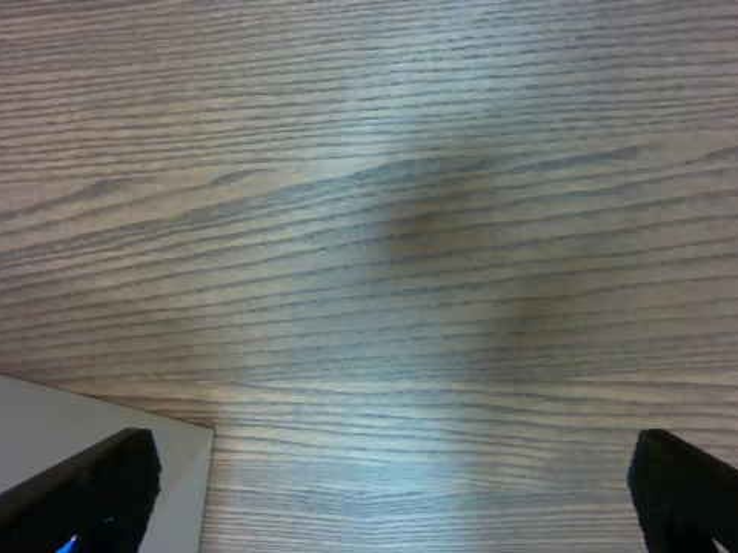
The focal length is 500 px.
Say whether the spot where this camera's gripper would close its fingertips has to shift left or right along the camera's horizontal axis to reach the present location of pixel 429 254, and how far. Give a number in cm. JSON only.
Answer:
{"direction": "right", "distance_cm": 2.8}

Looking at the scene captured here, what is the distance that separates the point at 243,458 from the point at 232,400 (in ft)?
0.130

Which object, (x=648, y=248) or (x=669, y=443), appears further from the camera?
(x=648, y=248)

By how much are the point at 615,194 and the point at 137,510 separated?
0.229 metres

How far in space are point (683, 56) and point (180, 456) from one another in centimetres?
32.0

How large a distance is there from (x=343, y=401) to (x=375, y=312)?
0.189ft

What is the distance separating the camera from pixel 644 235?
0.777ft

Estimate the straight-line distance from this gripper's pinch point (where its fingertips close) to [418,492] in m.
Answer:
0.221

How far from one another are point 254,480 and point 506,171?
233 mm

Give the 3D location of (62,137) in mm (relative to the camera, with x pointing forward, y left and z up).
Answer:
(265, 161, 73)

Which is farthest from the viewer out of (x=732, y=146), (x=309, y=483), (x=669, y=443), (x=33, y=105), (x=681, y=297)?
(x=309, y=483)

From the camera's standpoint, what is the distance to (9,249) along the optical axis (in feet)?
0.943

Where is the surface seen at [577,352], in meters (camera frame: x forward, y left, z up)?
(0.257, -0.109, -0.040)

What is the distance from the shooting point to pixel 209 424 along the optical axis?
30.2 centimetres

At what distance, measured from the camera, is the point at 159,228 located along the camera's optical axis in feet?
0.890

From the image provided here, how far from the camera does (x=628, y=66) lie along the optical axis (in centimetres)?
21.8

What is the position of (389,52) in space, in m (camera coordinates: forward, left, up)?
(0.231, -0.010, 0.104)

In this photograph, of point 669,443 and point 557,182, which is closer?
point 669,443

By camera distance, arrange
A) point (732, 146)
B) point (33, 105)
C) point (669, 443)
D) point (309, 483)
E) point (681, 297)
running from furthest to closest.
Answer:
1. point (309, 483)
2. point (33, 105)
3. point (681, 297)
4. point (732, 146)
5. point (669, 443)

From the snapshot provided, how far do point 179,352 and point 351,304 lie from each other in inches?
4.19

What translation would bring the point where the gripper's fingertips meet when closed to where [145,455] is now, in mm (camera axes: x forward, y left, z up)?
(-1, 45, 1)

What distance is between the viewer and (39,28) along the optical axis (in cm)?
25.1

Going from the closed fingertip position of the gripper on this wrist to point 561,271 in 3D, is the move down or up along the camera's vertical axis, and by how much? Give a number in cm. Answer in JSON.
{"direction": "up", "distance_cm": 3.7}

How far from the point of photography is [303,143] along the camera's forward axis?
248mm

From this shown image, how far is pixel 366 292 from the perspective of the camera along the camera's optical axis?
0.869ft

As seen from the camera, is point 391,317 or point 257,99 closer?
point 257,99

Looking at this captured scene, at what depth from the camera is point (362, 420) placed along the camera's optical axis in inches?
11.26
